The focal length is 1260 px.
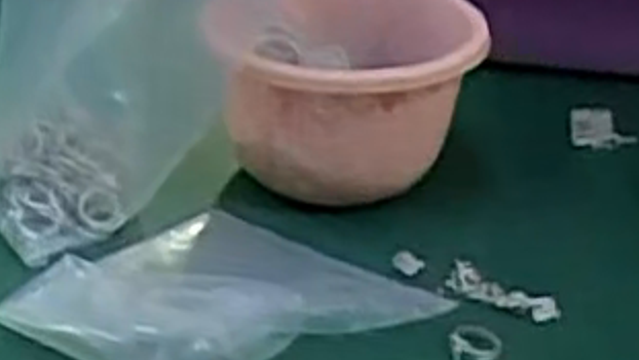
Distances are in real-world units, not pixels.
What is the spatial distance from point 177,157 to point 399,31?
148 millimetres

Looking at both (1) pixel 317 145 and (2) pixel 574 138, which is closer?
(1) pixel 317 145

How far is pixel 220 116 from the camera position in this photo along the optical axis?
64.8cm

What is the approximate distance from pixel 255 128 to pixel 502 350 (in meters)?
0.163

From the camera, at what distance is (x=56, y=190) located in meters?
0.634

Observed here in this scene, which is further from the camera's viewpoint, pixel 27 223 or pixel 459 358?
pixel 27 223

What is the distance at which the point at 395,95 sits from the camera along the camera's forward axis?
1.962 ft

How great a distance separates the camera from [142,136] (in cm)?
65.3

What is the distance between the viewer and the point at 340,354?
20.89 inches

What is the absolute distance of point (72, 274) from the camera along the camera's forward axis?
55.5 centimetres

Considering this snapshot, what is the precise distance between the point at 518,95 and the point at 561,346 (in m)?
0.232

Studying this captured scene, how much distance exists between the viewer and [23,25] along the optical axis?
0.639m

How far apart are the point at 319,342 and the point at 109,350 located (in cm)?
8.7

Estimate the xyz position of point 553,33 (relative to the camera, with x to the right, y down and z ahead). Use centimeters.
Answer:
(14.0, -8.8, 76.6)

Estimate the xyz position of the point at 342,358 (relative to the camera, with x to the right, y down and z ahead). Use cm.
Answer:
(0.9, 7.4, 53.0)

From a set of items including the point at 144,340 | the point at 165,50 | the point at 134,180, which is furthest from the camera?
the point at 134,180

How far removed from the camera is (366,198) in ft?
2.135

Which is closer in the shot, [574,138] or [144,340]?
[144,340]

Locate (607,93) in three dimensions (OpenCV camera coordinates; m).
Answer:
(0.173, -0.053, 0.777)

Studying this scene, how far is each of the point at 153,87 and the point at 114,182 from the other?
0.070 meters

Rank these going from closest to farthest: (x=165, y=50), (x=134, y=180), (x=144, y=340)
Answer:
(x=144, y=340)
(x=165, y=50)
(x=134, y=180)

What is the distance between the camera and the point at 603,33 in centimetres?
76.4

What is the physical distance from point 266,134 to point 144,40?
0.077 m
